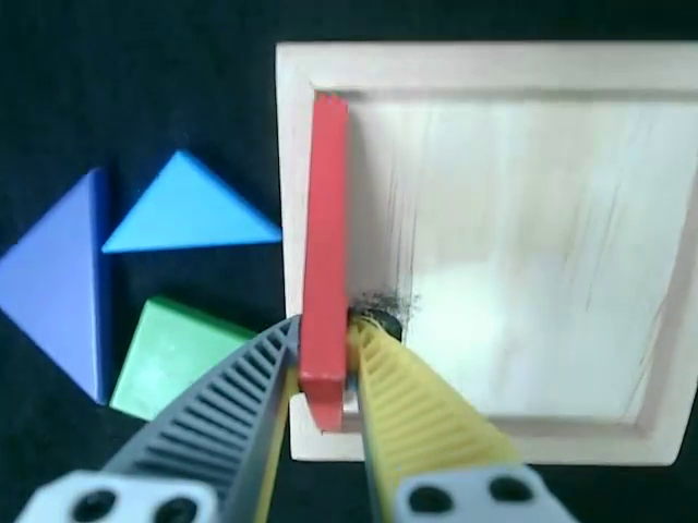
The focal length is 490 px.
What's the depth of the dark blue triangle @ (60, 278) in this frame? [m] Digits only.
0.126

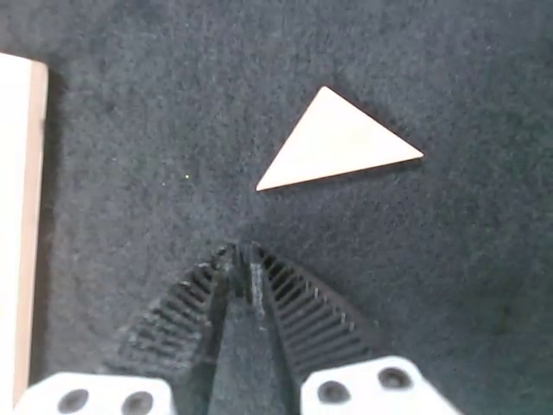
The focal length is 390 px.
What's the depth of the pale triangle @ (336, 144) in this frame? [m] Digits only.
0.115

